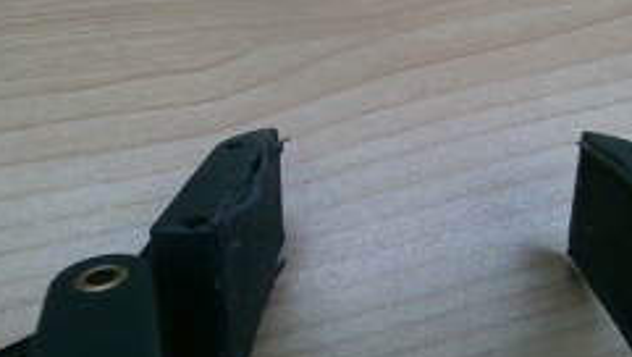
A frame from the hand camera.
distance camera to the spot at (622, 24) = 14 cm
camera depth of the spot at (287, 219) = 11 cm
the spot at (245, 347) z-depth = 8 cm
